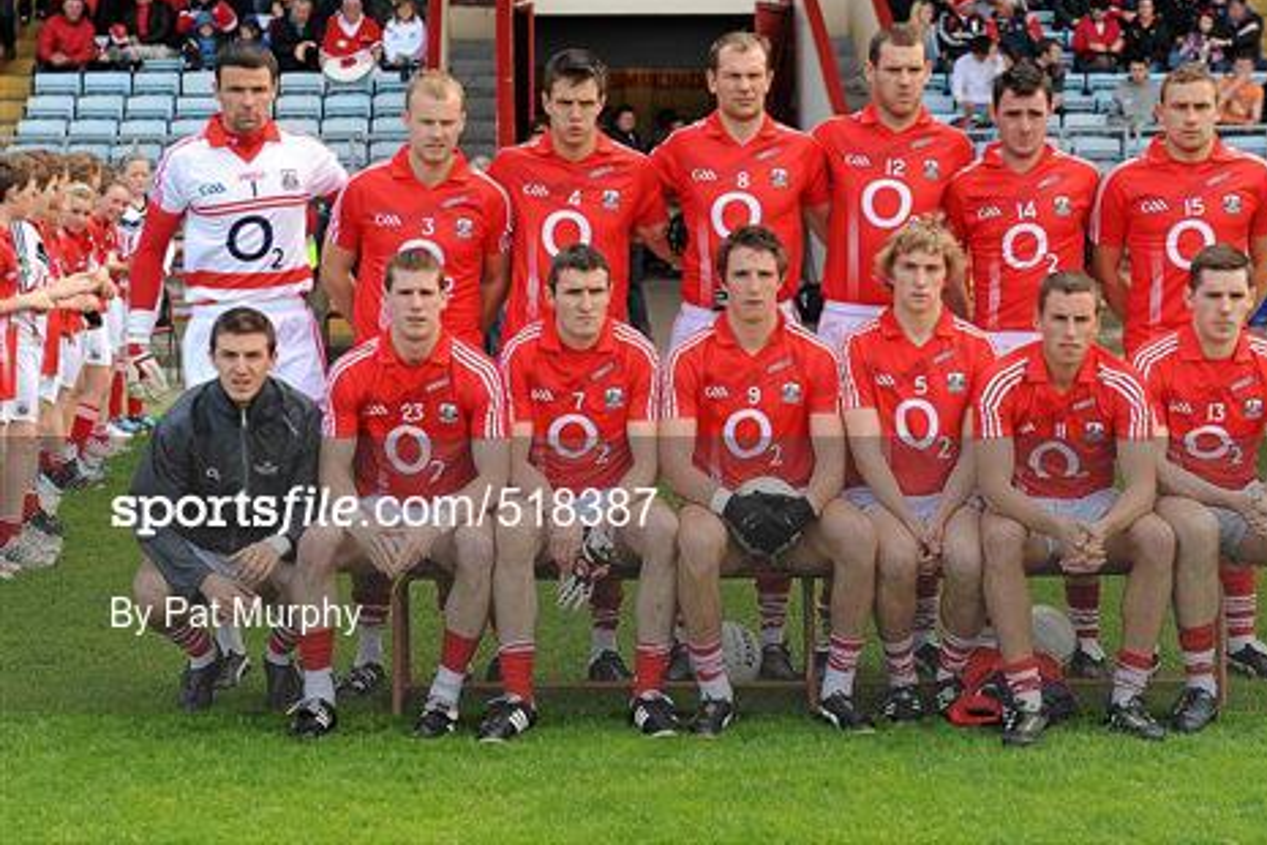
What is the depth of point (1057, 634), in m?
8.891
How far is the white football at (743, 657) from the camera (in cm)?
873.4
